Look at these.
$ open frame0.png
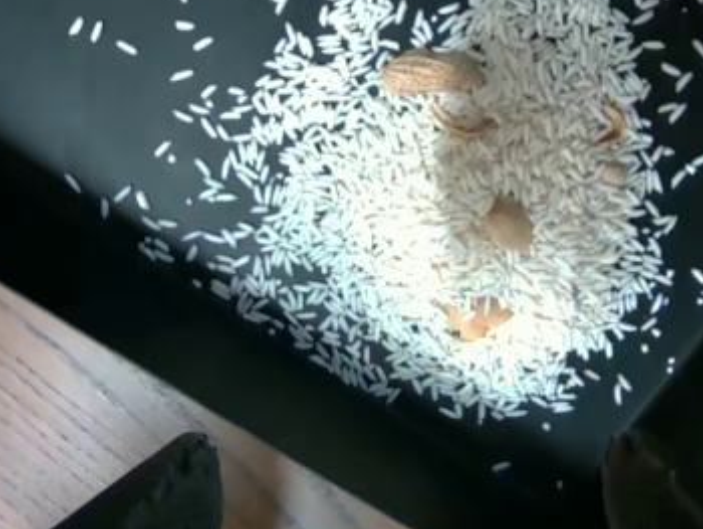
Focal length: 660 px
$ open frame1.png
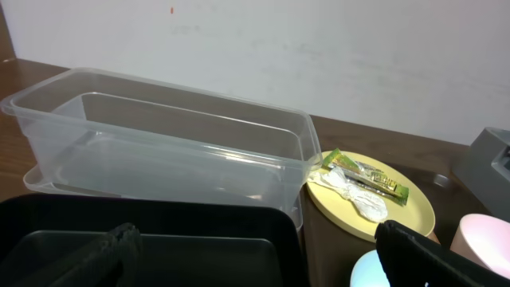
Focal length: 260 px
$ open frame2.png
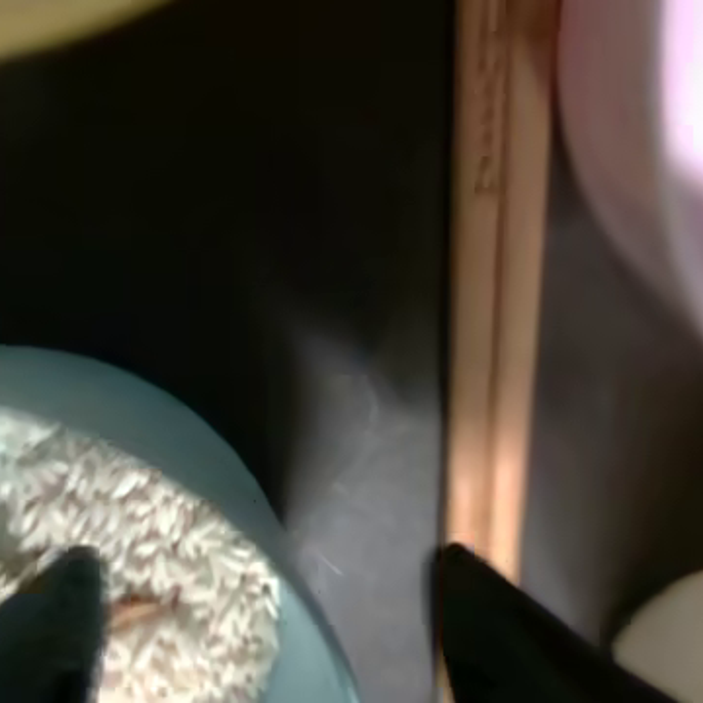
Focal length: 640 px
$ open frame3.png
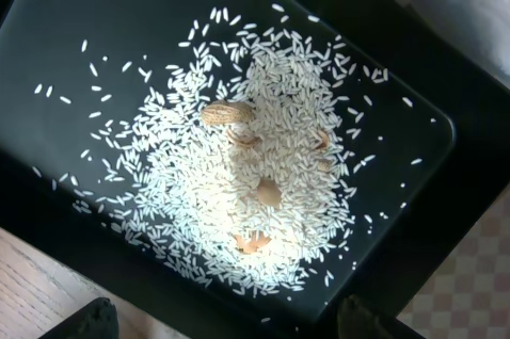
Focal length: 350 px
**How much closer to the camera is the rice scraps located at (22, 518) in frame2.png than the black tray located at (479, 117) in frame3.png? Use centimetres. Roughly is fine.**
6 centimeters

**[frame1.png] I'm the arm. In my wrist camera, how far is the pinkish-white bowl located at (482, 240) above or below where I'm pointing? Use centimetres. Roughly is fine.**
18 centimeters down

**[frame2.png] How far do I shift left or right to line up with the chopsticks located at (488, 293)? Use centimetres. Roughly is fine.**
4 centimeters to the right

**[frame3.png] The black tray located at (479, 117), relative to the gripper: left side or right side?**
right

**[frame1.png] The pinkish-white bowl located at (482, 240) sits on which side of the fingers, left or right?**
right

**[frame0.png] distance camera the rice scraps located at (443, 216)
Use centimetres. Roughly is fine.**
20 centimeters

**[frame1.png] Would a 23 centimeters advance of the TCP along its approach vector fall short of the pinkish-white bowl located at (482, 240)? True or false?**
false

